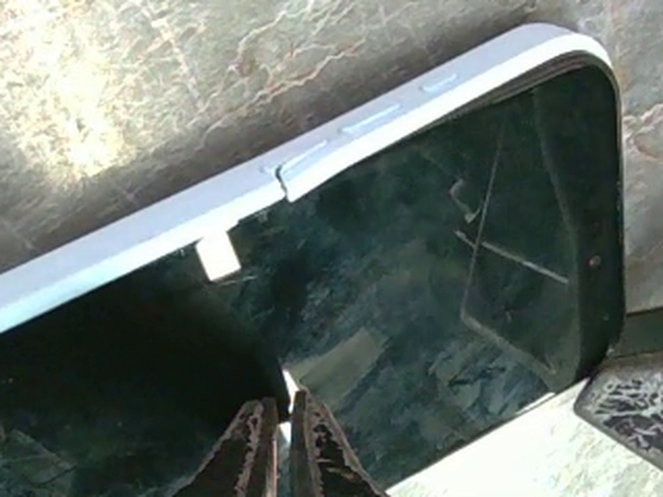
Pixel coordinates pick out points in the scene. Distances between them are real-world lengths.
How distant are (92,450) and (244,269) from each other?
0.121 feet

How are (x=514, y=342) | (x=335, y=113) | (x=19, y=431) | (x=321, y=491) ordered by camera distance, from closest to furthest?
(x=321, y=491) → (x=19, y=431) → (x=335, y=113) → (x=514, y=342)

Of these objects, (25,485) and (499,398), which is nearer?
(25,485)

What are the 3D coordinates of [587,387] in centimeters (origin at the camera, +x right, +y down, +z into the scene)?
(5.3, 2.9, 18.7)

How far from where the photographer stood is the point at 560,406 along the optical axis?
0.735 feet

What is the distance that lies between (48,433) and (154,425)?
18 millimetres

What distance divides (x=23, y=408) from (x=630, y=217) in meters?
0.142

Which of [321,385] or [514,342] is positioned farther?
[514,342]

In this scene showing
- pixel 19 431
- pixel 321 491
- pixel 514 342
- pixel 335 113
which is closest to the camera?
pixel 321 491

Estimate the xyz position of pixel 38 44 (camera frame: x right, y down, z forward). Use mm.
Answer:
(-39, -27, 120)

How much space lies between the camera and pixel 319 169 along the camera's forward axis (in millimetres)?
141

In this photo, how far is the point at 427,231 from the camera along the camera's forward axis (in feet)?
0.517

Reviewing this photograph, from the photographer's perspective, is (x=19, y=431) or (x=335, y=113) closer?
(x=19, y=431)

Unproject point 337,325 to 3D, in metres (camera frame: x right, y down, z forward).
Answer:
(0.001, 0.014, 0.156)

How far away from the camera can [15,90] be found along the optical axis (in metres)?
0.120

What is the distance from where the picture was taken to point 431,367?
0.566 feet

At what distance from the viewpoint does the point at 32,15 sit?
118mm

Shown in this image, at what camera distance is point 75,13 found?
0.121m

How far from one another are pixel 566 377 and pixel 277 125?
0.292ft

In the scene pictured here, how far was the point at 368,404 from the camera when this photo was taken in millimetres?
168

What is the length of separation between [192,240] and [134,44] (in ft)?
0.095

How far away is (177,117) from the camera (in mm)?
136

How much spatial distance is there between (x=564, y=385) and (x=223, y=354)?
84mm
